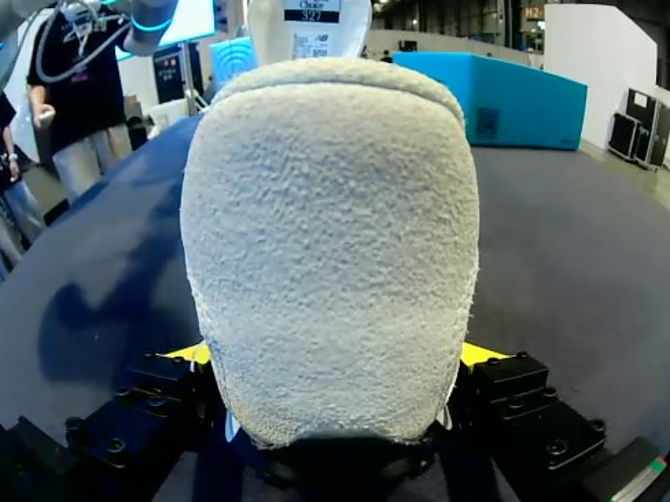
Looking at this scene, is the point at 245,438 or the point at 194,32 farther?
the point at 194,32

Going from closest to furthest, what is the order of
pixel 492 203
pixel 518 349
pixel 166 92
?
pixel 518 349
pixel 492 203
pixel 166 92

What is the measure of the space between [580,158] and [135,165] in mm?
831

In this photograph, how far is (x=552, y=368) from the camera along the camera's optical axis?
0.111 m

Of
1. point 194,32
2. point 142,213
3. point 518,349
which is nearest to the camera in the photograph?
point 518,349

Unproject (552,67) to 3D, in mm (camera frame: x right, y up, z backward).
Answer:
(4215, 3462, -3518)

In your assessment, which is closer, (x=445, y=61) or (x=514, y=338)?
(x=514, y=338)

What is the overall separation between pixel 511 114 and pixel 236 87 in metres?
0.458

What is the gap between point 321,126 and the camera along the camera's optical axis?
0.157 feet

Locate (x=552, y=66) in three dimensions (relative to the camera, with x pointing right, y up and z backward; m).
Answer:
(4.214, 3.488, -3.503)

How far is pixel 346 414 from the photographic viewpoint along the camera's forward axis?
0.192ft

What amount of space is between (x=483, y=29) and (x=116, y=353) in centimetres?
753.9

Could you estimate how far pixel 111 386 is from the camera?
0.112m

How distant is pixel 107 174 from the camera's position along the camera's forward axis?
0.420 m

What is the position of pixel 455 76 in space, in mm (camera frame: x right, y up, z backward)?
(184, 265, -355)

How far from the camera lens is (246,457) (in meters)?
0.064

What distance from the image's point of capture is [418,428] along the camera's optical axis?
62 mm

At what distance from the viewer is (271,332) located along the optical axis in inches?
2.22

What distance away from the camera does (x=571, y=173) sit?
309 millimetres

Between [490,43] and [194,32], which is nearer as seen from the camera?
[194,32]

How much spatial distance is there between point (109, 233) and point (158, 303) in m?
0.157

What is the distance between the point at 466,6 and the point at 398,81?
7.759m

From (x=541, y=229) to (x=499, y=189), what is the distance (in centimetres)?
7.7
